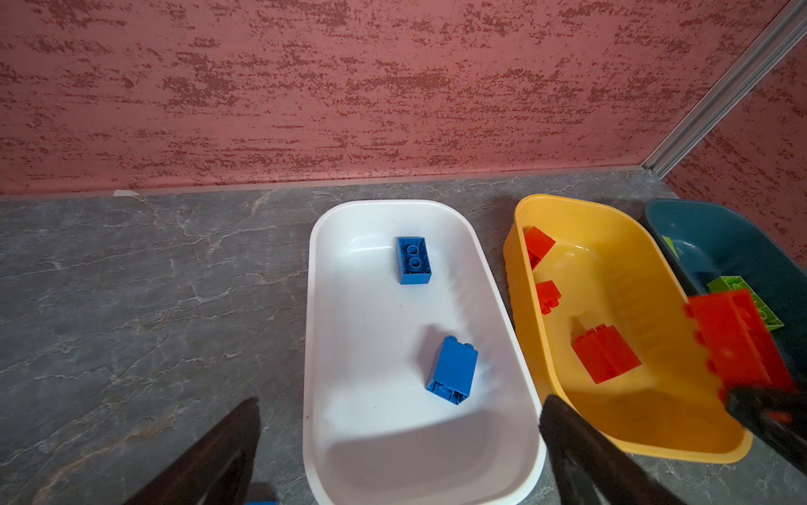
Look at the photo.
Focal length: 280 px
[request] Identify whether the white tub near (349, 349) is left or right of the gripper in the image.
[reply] left
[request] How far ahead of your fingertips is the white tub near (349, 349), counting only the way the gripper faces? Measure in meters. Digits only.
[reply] 0.141
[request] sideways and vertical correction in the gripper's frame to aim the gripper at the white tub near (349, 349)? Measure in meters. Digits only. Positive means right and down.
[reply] [-0.046, 0.112]
